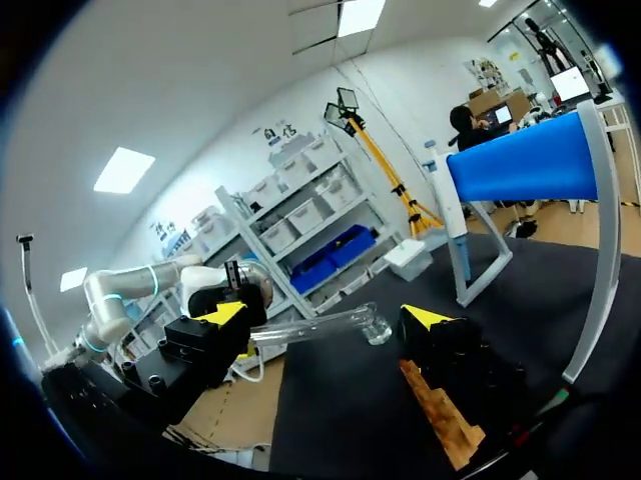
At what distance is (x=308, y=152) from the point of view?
1827 mm

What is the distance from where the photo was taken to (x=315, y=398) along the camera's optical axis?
13.60 inches

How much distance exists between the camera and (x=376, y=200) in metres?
2.280

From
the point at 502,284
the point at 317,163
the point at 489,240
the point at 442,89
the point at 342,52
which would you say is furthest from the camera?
the point at 442,89

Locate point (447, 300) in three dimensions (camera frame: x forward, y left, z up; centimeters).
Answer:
(38.2, -26.3, -14.4)

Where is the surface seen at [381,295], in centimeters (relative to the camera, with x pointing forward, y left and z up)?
(59.6, -16.8, -18.5)

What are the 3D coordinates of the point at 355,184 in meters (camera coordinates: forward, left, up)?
(2.258, -0.332, 0.536)

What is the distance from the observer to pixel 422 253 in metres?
0.549

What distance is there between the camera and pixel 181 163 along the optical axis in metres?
2.191

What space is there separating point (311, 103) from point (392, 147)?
1126mm

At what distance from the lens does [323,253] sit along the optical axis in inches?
89.47

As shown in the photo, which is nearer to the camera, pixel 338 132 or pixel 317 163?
pixel 317 163

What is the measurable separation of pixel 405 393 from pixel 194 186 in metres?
2.837

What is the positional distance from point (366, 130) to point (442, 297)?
2.329 m

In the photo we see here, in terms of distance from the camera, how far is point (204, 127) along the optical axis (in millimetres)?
1938

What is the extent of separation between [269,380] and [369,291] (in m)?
1.787

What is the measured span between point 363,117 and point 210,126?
183.1 centimetres

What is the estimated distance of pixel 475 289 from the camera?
12.92 inches

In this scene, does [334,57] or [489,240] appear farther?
[334,57]

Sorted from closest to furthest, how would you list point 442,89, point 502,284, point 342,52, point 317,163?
point 502,284 < point 317,163 < point 342,52 < point 442,89

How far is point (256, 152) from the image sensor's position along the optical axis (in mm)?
2290

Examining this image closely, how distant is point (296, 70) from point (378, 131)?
1262 millimetres
